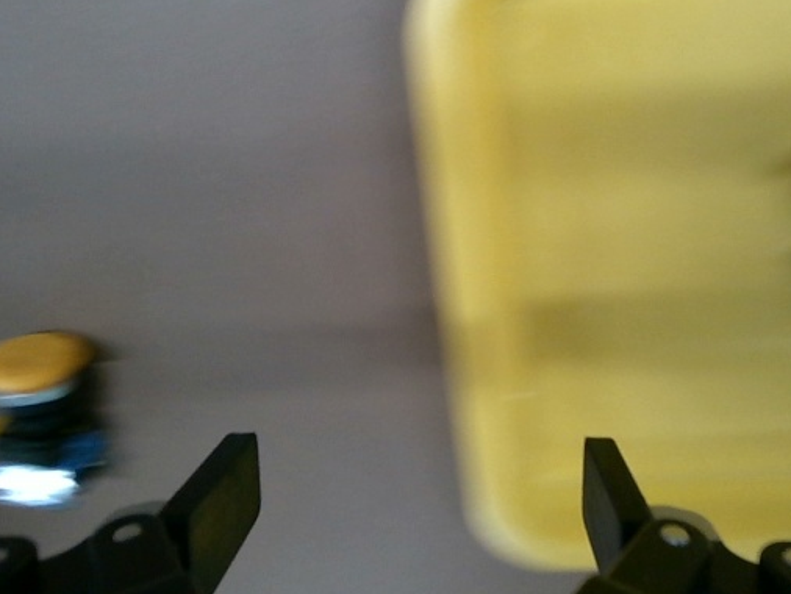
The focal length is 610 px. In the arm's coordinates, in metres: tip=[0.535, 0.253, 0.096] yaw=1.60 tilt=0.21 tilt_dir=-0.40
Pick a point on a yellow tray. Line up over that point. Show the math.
Yellow tray: pixel (638, 63)
Going straight down, the gripper lands at: (452, 335)
Gap right in the image ≈ 0.068 m
Gap up in the image ≈ 0.099 m
Image right, in the arm's axes = (cos(yaw), sin(yaw)) = (cos(1.60), sin(1.60)) = (-0.029, 1.000)
Image up, in the arm's axes = (-sin(yaw), cos(yaw)) = (-1.000, -0.029)
Move = gap right × image right + gap up × image up = 0.068 × (-0.029, 1.000) + 0.099 × (-1.000, -0.029) = (-0.101, 0.065) m
New position = tip + move = (0.535, 0.253) + (-0.101, 0.065) = (0.434, 0.318) m
Distance to move = √((-0.101)² + 0.065²) = 0.120 m
Lined up to begin with (within 0.02 m)? 0.120 ≥ 0.02, so no
